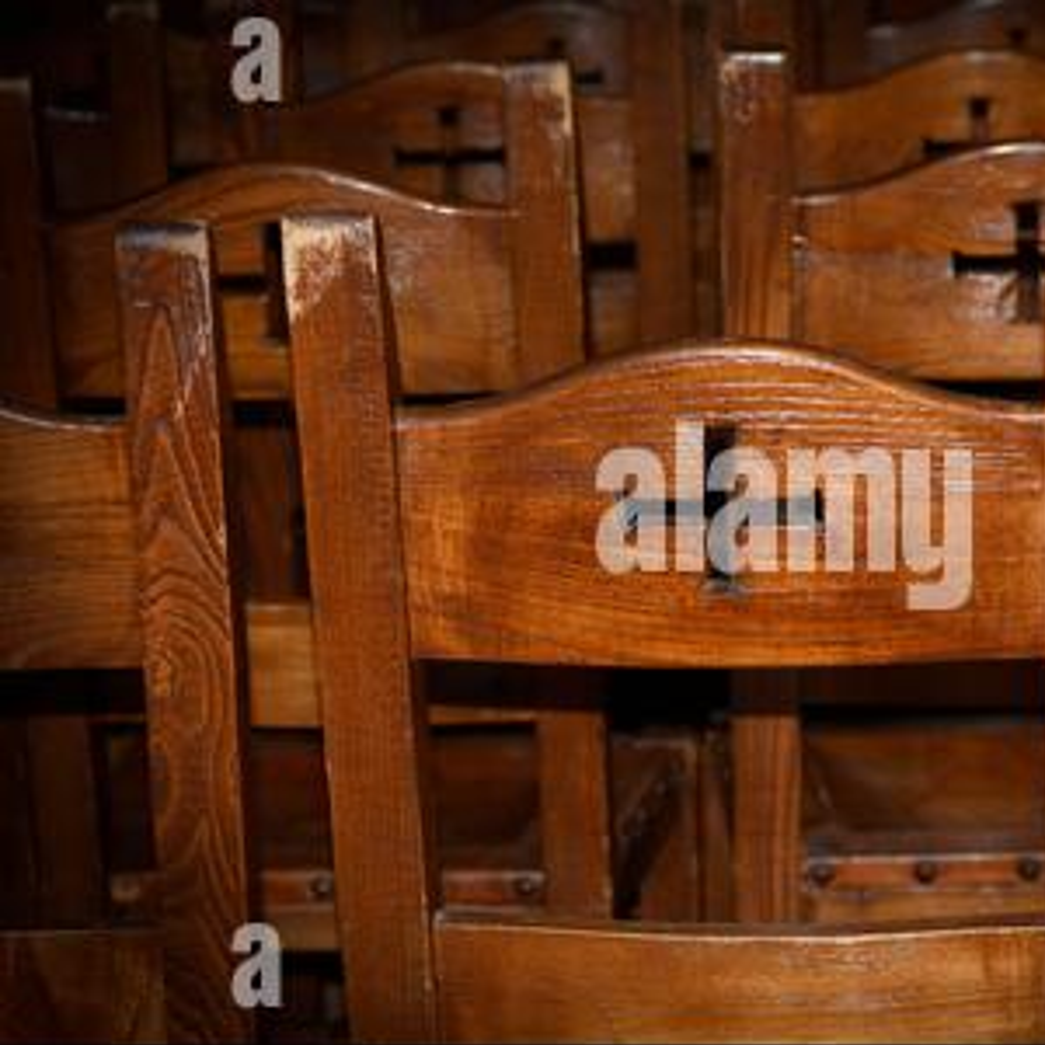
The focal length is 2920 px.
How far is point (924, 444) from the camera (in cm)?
125.8
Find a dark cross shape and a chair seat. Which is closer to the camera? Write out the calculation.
Dark cross shape: pixel (715, 506), depth: about 127.0 cm
Chair seat: pixel (468, 823), depth: about 216.2 cm
Compare the depths: 127.0 < 216.2
Closer: dark cross shape
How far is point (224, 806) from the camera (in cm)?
133.3
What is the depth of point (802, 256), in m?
1.802
